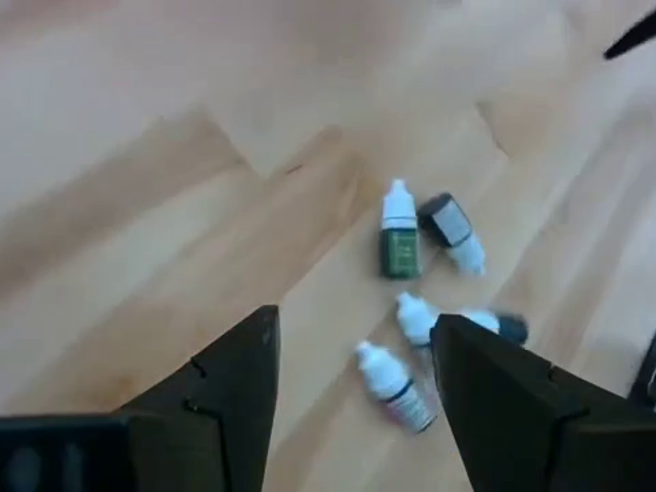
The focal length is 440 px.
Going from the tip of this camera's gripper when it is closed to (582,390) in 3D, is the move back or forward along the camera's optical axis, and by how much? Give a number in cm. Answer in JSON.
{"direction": "back", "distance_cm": 4.2}

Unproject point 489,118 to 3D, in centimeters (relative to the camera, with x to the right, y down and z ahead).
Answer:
(9.8, -7.7, 26.9)

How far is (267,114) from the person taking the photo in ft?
0.645

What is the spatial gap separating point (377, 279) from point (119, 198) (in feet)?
0.391

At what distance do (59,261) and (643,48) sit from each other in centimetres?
45.7

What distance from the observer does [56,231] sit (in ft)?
0.498

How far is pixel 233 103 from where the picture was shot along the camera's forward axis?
0.189m

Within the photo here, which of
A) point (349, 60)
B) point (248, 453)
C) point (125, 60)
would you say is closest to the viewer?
point (248, 453)

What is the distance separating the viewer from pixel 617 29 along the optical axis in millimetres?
355

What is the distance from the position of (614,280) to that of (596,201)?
0.189 feet

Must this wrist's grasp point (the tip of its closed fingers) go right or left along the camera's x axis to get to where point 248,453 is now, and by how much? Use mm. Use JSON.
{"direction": "left", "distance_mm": 22}

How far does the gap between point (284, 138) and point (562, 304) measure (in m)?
0.207

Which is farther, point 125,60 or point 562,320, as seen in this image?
point 562,320

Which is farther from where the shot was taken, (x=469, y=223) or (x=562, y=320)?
(x=562, y=320)

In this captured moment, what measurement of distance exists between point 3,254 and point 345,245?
13.3 centimetres

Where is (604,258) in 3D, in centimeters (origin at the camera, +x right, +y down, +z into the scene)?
(19.4, 0.9, 31.1)

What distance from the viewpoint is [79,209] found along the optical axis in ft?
0.513

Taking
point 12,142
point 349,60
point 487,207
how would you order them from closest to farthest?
point 12,142, point 349,60, point 487,207

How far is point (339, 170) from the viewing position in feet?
0.695

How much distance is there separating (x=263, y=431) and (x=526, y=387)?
48 millimetres

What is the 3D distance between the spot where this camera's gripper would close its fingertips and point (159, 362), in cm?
9.3

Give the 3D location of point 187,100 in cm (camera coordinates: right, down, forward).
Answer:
(-5.7, -5.9, 18.0)

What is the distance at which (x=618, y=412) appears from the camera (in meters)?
0.062

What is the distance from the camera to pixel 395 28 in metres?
0.240

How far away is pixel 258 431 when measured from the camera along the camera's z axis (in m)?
0.081

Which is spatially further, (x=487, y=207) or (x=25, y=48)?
(x=487, y=207)

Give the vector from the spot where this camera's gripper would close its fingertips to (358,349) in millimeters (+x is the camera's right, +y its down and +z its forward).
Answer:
(6, 28, 96)
